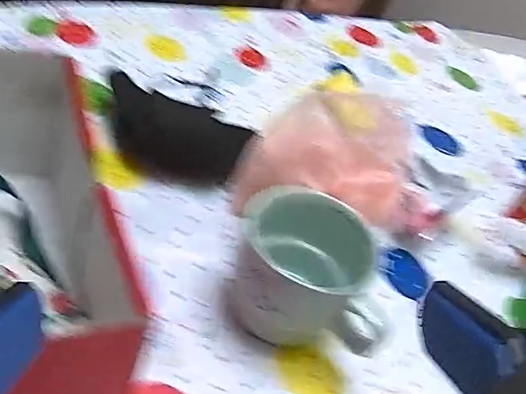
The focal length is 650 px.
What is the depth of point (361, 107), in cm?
47.6
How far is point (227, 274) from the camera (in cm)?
43.8
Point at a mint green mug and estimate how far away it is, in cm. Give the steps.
Pixel: (308, 255)
Edges: (304, 343), (320, 193)
Apparent size = √((320 − 304)² + (343 − 193)²) = 151 px
Physical size ≈ 9.7 cm
Depth = focal length × physical size ÷ apparent size = 650 × 9.7 ÷ 151 = 41.8 cm
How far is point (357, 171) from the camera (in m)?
0.448
